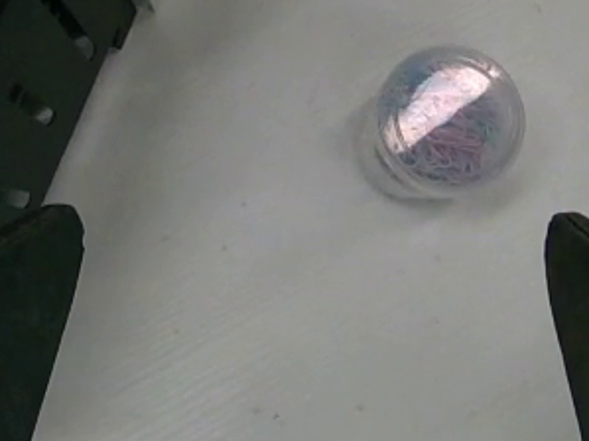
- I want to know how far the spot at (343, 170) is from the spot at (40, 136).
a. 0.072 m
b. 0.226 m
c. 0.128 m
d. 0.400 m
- c. 0.128 m
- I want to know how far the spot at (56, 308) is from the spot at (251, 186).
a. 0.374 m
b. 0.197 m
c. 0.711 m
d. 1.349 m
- b. 0.197 m
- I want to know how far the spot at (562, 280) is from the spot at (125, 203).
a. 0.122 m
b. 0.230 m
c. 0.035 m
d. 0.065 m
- b. 0.230 m
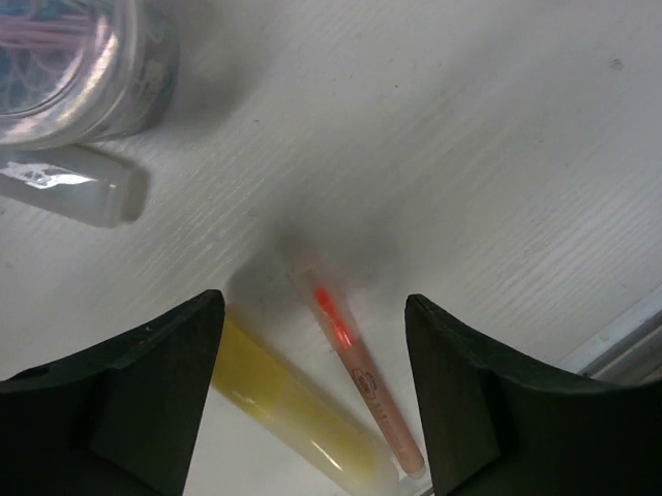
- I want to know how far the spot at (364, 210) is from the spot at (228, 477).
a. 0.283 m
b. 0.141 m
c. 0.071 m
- b. 0.141 m
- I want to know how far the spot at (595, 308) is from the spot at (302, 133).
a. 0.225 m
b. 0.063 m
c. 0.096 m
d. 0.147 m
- d. 0.147 m
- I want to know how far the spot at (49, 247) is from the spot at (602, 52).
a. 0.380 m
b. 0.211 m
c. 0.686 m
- b. 0.211 m
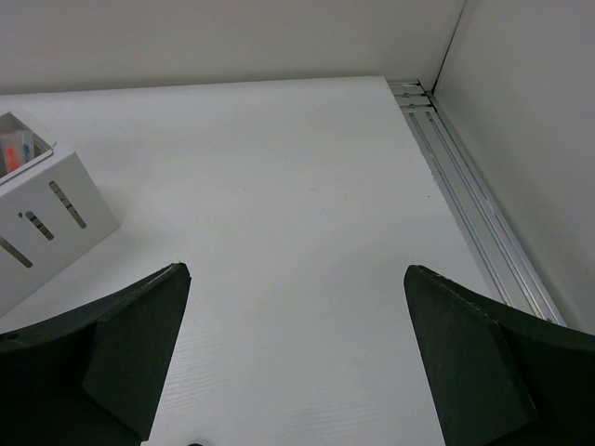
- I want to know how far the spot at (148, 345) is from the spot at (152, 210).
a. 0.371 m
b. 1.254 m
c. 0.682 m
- a. 0.371 m
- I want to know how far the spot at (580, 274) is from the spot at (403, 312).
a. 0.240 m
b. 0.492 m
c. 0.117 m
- a. 0.240 m
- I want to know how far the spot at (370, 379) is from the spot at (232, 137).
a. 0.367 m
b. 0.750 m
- a. 0.367 m
